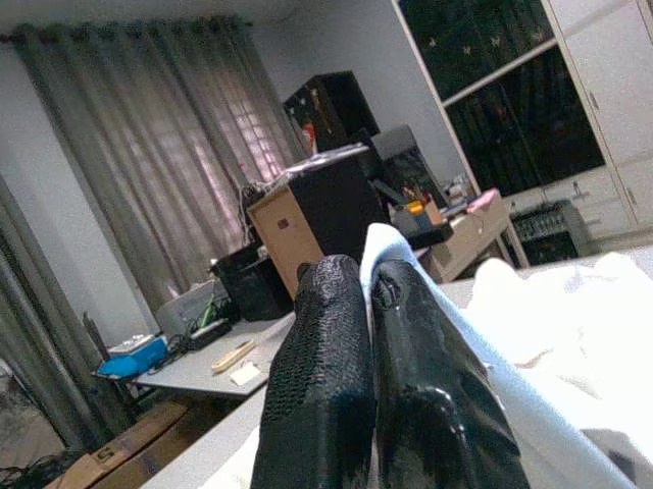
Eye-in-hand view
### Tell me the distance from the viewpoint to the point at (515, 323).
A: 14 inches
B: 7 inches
A

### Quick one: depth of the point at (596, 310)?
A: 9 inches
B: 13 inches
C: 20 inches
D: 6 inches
B

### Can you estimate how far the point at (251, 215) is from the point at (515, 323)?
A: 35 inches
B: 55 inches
A

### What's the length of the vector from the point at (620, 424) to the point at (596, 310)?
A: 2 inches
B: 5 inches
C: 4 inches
B

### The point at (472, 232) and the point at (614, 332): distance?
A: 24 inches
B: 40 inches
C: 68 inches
B

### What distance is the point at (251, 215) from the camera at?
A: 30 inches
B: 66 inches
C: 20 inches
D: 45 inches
D

